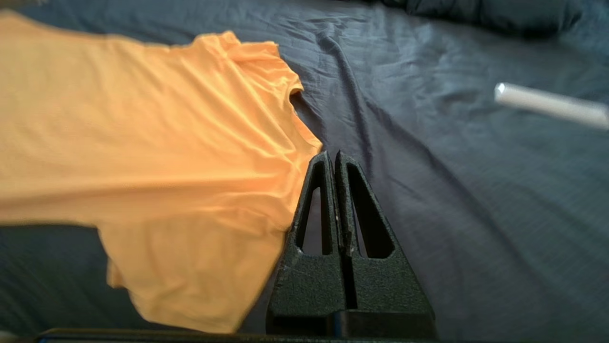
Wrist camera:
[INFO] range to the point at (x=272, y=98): 446 millimetres
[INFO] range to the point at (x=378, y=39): 622 millimetres
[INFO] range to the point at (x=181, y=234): 321 millimetres
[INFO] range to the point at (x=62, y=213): 327 millimetres
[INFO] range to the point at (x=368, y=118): 444 millimetres
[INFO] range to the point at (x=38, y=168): 352 millimetres
